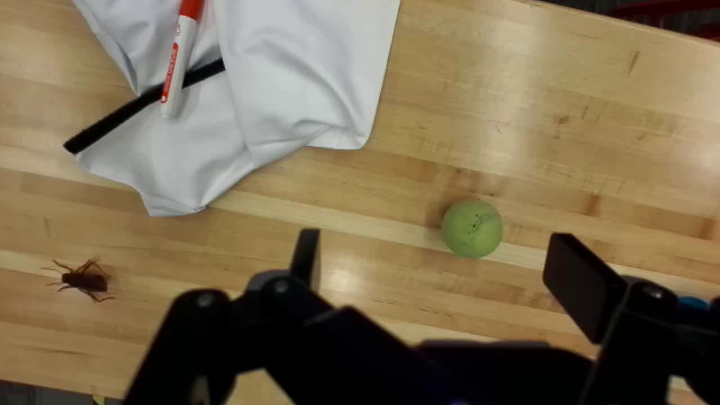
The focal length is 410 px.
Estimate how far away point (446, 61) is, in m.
0.433
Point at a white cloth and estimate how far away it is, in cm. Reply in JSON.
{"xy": [304, 67], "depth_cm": 40.4}
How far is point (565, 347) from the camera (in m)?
0.541
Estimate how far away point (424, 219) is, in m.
0.487
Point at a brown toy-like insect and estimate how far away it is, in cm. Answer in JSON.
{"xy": [85, 281], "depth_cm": 48.8}
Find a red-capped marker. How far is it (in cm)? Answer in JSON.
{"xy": [177, 64], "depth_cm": 40.1}
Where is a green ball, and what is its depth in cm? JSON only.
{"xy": [472, 228], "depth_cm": 43.4}
